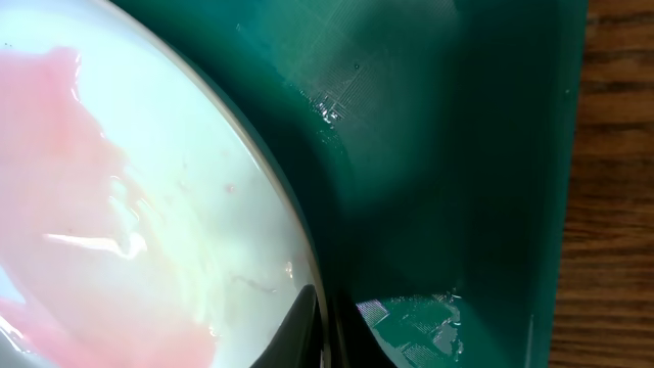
Which sits in front relative to the camera, the point at <225, 193> or the point at <612, 152>? The point at <612, 152> is nearer.
Which sits in front relative to the camera, the point at <224, 208> or the point at <546, 135>? The point at <546, 135> is nearer.
The point at <270, 236> — depth? A rough figure will do. About 92 mm from the camera.
Roughly how far is the point at <612, 152> from the point at <458, 315> in the actual scene? A rough figure will do. My estimate is 55 mm.
Judging from the image, how far is the point at <225, 193> from the point at <224, 208>? A rough figure will do. About 4 mm, straight-line.
Compute the depth of the point at <197, 37> in camera coordinates. A rough figure will do. Around 82 mm.
What's the camera's distance to the point at <458, 315>? A rough figure will do. I'd say 92 mm.
How far is it from the point at <270, 236> over to the point at <546, 135>? A rough figure will do. Best guess: 71 mm.
